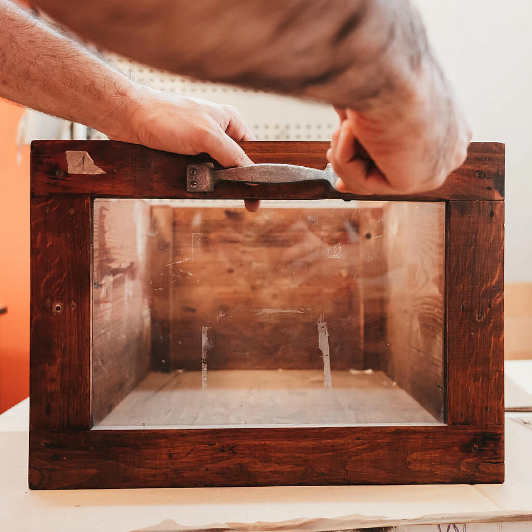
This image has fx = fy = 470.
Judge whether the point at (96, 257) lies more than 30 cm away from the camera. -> yes
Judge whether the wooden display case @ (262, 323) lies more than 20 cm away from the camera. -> yes
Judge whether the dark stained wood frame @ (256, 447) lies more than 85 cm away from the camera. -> no
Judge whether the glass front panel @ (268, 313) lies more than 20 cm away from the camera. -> yes
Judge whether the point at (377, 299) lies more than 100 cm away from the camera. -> no
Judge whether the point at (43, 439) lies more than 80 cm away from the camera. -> no
